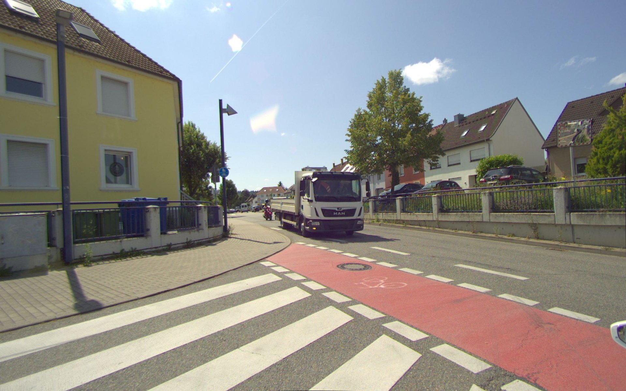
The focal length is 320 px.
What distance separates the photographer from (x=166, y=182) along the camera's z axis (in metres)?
15.6

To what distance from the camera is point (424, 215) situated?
15507 mm

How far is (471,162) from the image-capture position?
1523 inches

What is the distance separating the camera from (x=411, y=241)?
10857 millimetres

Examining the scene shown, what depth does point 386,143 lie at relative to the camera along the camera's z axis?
2278 cm

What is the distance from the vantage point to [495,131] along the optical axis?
36549mm

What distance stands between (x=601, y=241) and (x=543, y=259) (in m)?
3.45

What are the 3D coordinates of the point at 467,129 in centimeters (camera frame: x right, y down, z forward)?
(1946, -833, 4098)

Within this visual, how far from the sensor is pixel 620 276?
20.4ft

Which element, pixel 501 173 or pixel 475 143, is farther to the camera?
pixel 475 143

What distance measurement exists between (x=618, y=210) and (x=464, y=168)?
3230cm

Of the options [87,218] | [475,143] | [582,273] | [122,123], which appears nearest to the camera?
[582,273]

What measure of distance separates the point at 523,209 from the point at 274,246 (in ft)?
29.9

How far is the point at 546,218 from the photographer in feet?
35.4

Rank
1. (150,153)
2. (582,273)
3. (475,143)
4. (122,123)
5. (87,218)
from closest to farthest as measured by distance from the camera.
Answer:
1. (582,273)
2. (87,218)
3. (122,123)
4. (150,153)
5. (475,143)

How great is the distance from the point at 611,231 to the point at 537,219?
76.8 inches

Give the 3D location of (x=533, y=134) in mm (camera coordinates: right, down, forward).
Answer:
(26845, -7511, 39560)

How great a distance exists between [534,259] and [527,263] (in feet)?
2.26

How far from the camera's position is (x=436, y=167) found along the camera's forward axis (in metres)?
44.4

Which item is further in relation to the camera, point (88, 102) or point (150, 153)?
point (150, 153)

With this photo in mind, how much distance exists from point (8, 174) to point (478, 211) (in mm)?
17297

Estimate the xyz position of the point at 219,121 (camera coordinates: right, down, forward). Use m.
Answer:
(-4.05, -3.13, 13.63)
